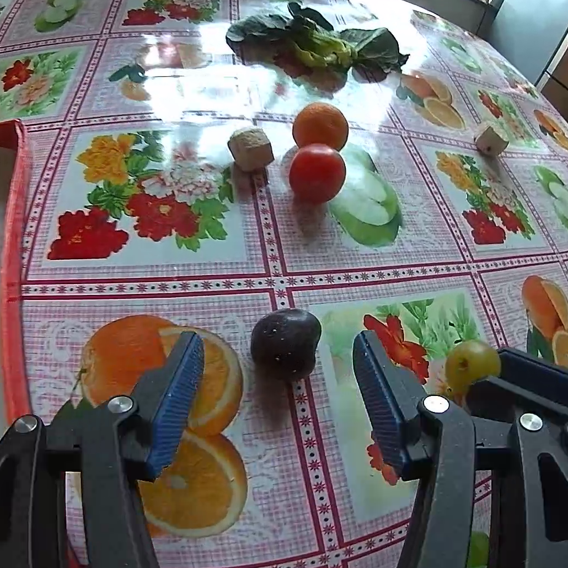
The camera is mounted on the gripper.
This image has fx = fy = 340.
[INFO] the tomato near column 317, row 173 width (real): 29 millimetres
